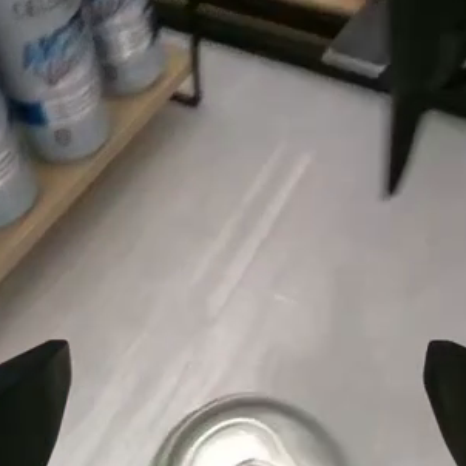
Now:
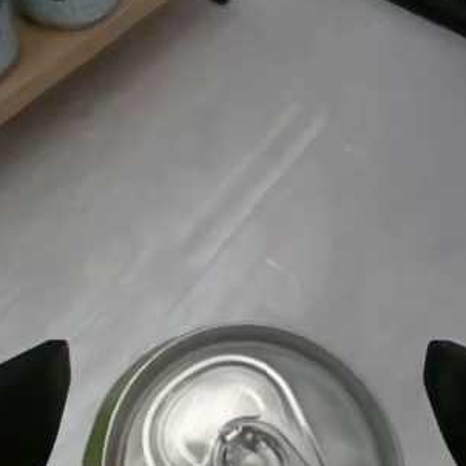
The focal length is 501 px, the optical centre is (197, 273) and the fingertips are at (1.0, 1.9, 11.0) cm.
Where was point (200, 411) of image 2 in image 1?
[214, 455]
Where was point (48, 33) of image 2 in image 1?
[61, 169]
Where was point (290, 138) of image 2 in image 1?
[274, 187]
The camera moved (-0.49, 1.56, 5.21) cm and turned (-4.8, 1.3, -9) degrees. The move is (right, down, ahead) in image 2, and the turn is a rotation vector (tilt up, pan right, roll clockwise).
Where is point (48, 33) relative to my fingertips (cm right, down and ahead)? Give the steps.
Same point in image 1: (61, 169)
Lens distortion: small
Without the rotation = (61, 169) rotated by (4.8, -1.3, 9) degrees = (67, 102)
Parallax in y = 102 − 33 = 69 px
Pixels from centre = 102 − 273 = -171 px
Depth = (focal length × move down − pixels from centre × move ahead) / parallax = (501 × 1.56 − (-171) × 5.21) / 69 = (781.56 − (-890.91)) / 69 = 1672.47 / 69 = 24.2 cm
Right of the camera = (x − centre x) × depth / focal length = (48 − 197) × 24.2 / 501 = -7.2 cm
Down from the camera = (y − centre y) × depth / focal length = (33 − 273) × 24.2 / 501 = -11.6 cm
Offset = (right, down, depth) − fingertips = (-7.2, -11.6, 24.2) − (1.0, 1.9, 11.0) = (-8.2, -13.5, 13.2) cm
Is that point where the fingertips would close? no
